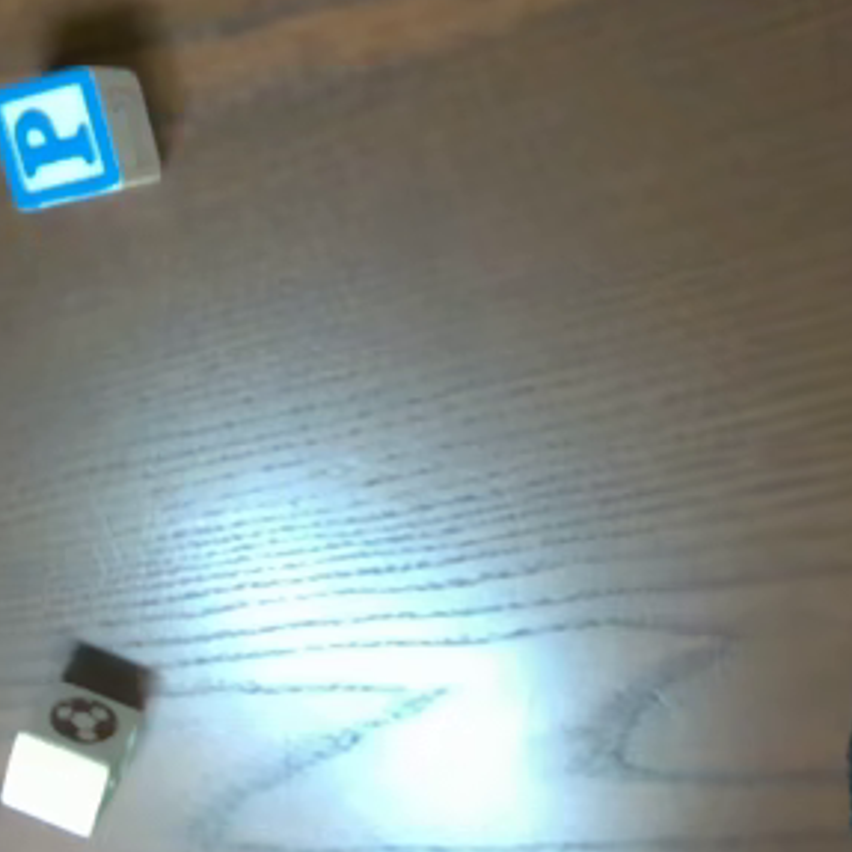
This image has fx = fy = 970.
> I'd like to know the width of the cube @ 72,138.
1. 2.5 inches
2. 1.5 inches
2
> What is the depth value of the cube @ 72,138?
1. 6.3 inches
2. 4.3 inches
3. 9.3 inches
3
